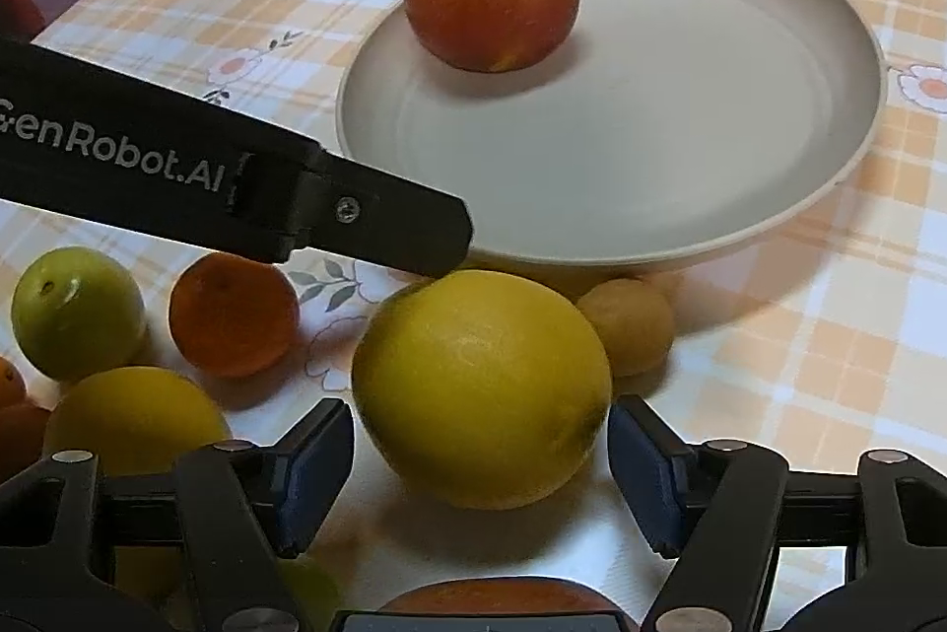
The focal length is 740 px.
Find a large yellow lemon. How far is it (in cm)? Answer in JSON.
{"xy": [481, 388], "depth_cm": 12.5}
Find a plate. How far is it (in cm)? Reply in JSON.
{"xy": [710, 112], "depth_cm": 25.1}
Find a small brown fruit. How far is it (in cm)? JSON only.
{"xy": [627, 324], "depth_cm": 18.0}
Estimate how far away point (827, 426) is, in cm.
17.2
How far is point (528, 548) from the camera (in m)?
0.170
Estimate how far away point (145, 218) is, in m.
0.090
